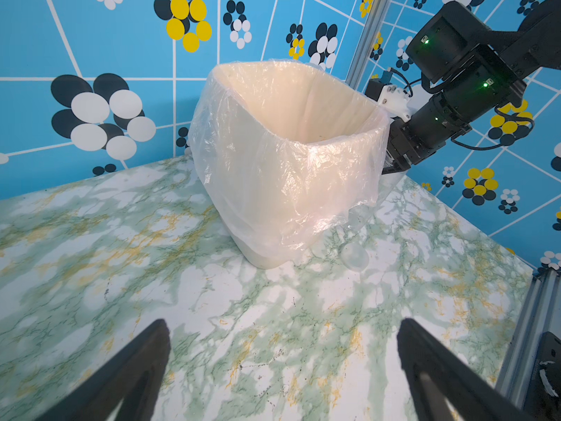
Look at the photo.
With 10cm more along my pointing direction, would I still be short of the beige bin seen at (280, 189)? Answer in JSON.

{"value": true}

